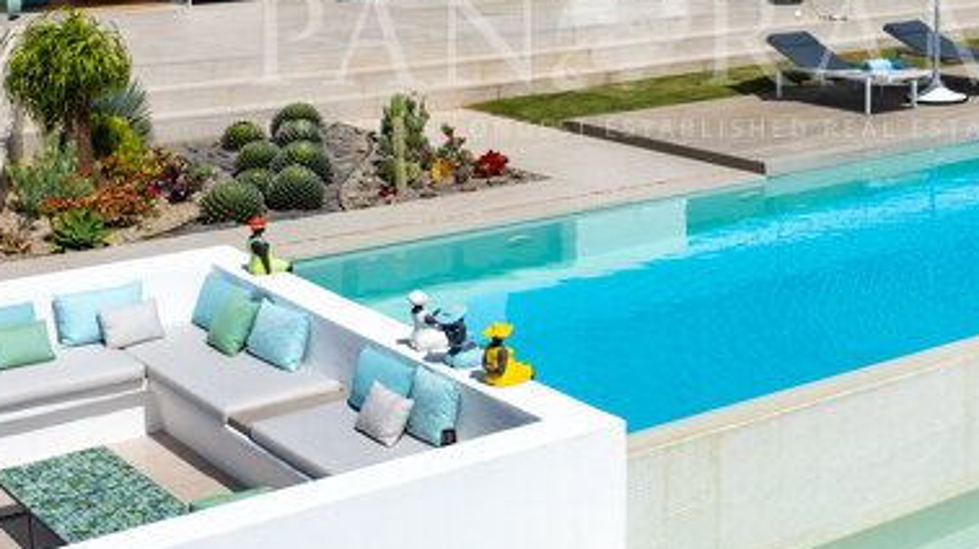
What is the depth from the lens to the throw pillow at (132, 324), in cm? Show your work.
Edge pixels: (101, 333), (161, 317)
Physical span across the view ~ 35.2 cm
Apparent span = sqrt((161 - 101)**2 + (333 - 317)**2) = 62 px
Focal length ~ 1630 px
Depth = focal length * physical span / apparent span = 1630 * 35.2 / 62 = 925.4 cm
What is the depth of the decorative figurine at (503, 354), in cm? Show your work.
Edge pixels: (506, 322), (506, 387)
Physical span across the view ~ 30.1 cm
Apparent span = 387 - 322 = 65 px
Depth = focal length * physical span / apparent span = 1630 * 30.1 / 65 = 754.8 cm
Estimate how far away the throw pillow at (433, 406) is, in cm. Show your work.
Edge pixels: (438, 369), (430, 446)
Physical span across the view ~ 36.1 cm
Apparent span = sqrt((438 - 430)**2 + (446 - 369)**2) = 77 px
Depth = focal length * physical span / apparent span = 1630 * 36.1 / 77 = 764.2 cm
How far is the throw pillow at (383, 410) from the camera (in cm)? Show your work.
Edge pixels: (396, 392), (371, 440)
Physical span across the view ~ 25.9 cm
Apparent span = sqrt((396 - 371)**2 + (440 - 392)**2) = 54 px
Depth = focal length * physical span / apparent span = 1630 * 25.9 / 54 = 781.8 cm
